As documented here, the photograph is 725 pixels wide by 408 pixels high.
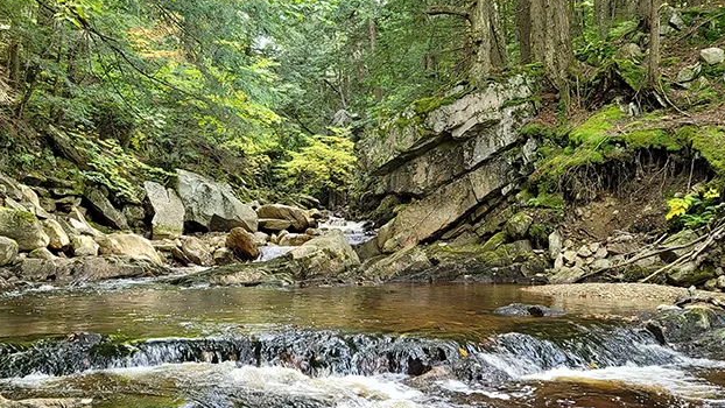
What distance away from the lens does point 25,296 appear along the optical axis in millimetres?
9309

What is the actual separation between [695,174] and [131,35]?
1414 centimetres

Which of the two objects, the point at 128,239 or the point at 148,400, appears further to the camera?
the point at 128,239

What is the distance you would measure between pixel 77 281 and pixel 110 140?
8.01 metres

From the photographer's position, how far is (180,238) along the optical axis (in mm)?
16651

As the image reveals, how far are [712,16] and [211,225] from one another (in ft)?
50.3

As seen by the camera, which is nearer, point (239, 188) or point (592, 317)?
point (592, 317)

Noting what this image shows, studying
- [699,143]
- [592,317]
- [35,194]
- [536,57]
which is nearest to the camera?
[592,317]

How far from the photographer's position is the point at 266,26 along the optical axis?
1065 centimetres

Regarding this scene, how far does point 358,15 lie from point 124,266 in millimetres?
15554

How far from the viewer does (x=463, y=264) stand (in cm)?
1274

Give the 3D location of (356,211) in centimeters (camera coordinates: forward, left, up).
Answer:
(2415, 29, -33)

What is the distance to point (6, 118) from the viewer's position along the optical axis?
582 inches

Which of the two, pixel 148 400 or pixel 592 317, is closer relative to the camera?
pixel 148 400

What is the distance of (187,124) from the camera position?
68.0 feet

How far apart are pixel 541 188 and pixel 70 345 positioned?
10219 mm

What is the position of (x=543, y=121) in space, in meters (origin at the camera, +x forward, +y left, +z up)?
(14.15, -4.40, 2.00)

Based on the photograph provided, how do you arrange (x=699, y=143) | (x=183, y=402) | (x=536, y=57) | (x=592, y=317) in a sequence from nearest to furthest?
1. (x=183, y=402)
2. (x=592, y=317)
3. (x=699, y=143)
4. (x=536, y=57)

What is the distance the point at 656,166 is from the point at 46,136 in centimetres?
1570

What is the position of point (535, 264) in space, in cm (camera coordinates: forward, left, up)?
(1207, -360, -126)

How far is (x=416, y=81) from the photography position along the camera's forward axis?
68.0ft

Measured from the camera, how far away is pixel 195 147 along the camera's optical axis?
23557 millimetres

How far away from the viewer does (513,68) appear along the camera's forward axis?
15.3 metres
